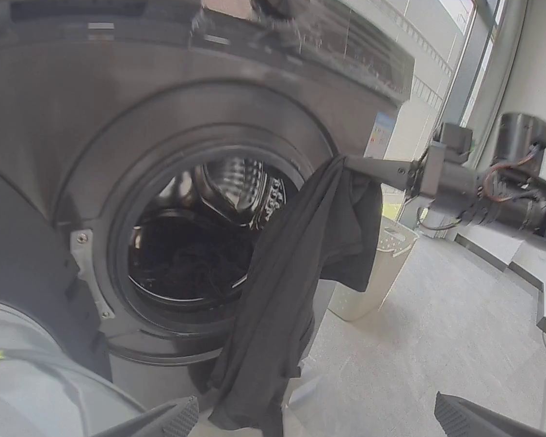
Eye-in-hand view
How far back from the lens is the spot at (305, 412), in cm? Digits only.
54.7
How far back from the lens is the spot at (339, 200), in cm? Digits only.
27.7
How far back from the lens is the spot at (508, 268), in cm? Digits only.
183.0
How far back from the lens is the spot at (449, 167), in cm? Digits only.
20.3
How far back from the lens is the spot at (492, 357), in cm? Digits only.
78.0
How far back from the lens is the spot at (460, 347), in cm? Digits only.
82.8
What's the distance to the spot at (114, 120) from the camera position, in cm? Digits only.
22.1
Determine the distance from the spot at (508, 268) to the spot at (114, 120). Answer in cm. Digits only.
301.8
